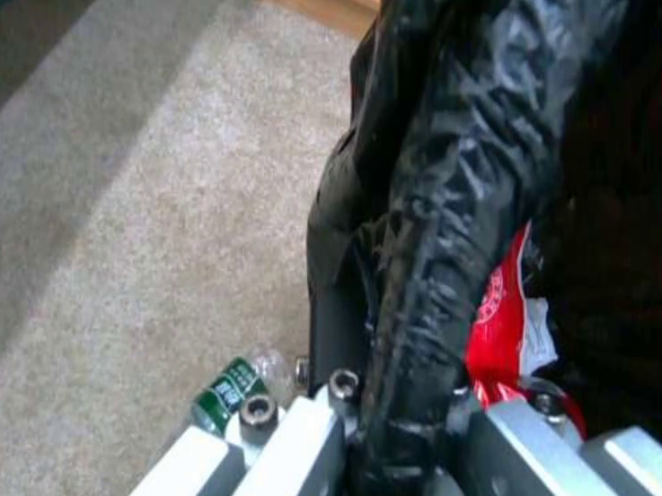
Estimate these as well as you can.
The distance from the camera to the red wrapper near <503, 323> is 29.1 centimetres.
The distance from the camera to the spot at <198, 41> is 73.5 centimetres.
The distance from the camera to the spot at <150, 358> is 44.8 centimetres.
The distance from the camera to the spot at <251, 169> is 62.4 centimetres.
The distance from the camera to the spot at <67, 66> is 62.1 centimetres.
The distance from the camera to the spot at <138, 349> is 45.0 centimetres.
